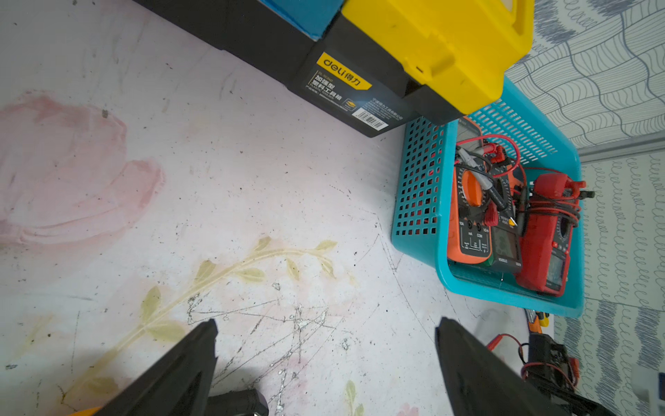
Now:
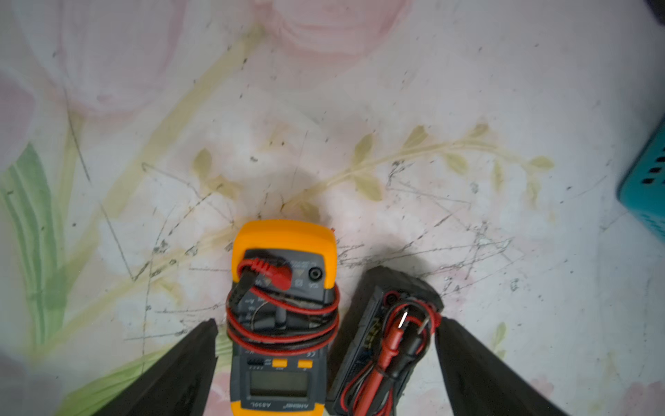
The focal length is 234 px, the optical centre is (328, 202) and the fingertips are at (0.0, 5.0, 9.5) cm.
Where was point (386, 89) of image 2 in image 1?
[161, 245]
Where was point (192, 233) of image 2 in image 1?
out of view
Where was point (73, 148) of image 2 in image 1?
out of view
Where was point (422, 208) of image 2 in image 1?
[233, 324]
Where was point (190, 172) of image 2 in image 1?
out of view
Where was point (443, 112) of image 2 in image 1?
[226, 242]
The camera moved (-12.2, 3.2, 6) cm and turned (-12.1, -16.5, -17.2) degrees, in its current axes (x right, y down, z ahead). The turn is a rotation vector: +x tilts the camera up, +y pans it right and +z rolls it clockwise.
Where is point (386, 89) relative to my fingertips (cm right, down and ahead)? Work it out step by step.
Same point in image 1: (161, 245)
Lens distortion: small
Corrected for the turn = (161, 245) rotated by (12.1, 16.5, 17.2) degrees = (249, 158)
Shift in x = 249 - 386 = -137 px
Pixels from centre = 249 - 328 = -79 px
Depth = (focal length * move right - pixels from centre * move ahead) / shift = (234 * (-12.2) - (-79) * 6) / (-137) = (-2854.8 - (-474)) / (-137) = -2380.8 / (-137) = 17.4 cm
Right of the camera ≈ 4.3 cm
Down from the camera ≈ -7.9 cm
From the fingertips = (right, down, depth) - fingertips = (4.3, -7.9, 17.4) - (0.0, 5.0, 9.5) = (4.3, -12.9, 7.9) cm
Would closing now pinch that exact spot? no
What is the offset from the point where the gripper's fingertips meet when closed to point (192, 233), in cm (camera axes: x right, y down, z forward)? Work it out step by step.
Same point in image 1: out of view, so can't triangulate
Depth ≈ 16.7 cm
Right of the camera = (x - centre x) * depth / focal length = (192 - 328) * 16.7 / 234 = -9.7 cm
Down from the camera = (y - centre y) * depth / focal length = (233 - 202) * 16.7 / 234 = 2.2 cm
From the fingertips = (right, down, depth) - fingertips = (-9.7, 2.2, 16.7) - (0.0, 5.0, 9.5) = (-9.7, -2.8, 7.2) cm
Would closing now pinch that exact spot? no
